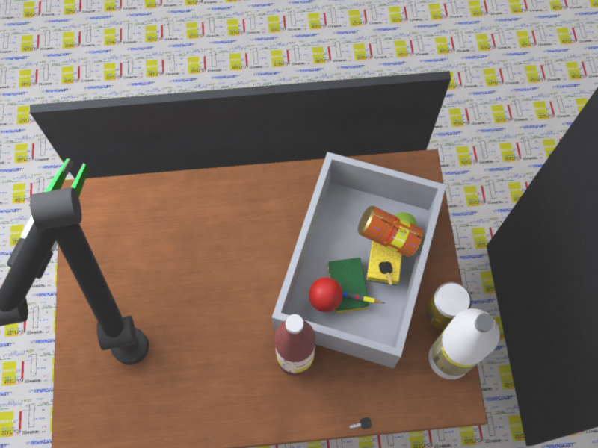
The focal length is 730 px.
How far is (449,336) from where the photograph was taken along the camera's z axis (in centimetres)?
130.4

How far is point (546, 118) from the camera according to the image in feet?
8.54

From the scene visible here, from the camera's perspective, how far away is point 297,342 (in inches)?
50.89

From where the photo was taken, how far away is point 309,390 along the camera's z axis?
148.9cm

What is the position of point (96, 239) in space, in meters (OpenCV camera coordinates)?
(-0.448, 0.034, 1.611)

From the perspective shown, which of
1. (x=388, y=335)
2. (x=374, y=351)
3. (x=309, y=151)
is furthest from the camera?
(x=309, y=151)

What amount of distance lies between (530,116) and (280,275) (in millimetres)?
1434

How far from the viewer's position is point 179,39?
273.1cm

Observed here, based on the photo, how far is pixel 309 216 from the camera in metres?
1.50

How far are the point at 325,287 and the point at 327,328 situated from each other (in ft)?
0.31

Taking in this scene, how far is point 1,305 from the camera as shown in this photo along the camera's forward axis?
1.23 metres

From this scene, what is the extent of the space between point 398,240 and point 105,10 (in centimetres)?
182.2

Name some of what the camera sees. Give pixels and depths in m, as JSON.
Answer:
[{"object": "sponge", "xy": [349, 283], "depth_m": 1.544}, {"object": "pencil", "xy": [361, 298], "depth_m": 1.517}]

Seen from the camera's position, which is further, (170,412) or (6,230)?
(6,230)

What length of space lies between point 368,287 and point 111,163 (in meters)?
0.70

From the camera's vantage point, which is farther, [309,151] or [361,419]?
[309,151]

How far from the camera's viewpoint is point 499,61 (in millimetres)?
2692

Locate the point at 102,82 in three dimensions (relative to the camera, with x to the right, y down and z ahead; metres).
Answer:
(-0.720, -0.518, 2.661)
